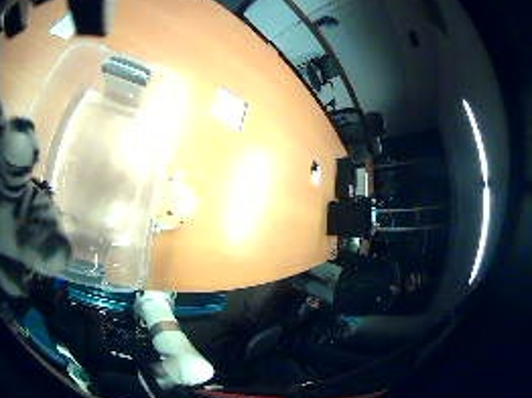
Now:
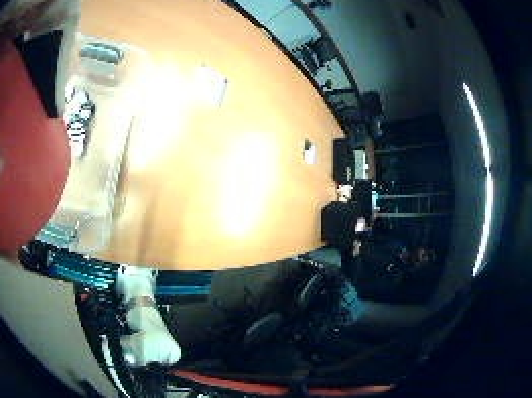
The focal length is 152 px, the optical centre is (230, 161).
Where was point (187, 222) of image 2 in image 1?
[207, 246]
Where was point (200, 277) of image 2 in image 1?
[214, 296]
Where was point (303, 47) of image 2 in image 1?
[308, 64]
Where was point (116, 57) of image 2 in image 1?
[145, 79]
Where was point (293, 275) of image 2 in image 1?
[292, 290]
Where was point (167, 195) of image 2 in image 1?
[189, 221]
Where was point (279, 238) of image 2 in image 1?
[288, 256]
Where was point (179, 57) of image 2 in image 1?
[201, 78]
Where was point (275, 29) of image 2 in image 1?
[281, 45]
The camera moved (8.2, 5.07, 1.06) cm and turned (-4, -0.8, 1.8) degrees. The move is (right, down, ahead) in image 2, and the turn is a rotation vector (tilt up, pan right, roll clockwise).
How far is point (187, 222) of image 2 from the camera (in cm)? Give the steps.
Same point in image 1: (207, 246)
Lens distortion: too large to triangulate
Depth ≈ 48.4 cm
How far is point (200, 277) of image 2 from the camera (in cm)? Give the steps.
Same point in image 1: (214, 296)
Lens distortion: too large to triangulate
Depth ≈ 51.2 cm
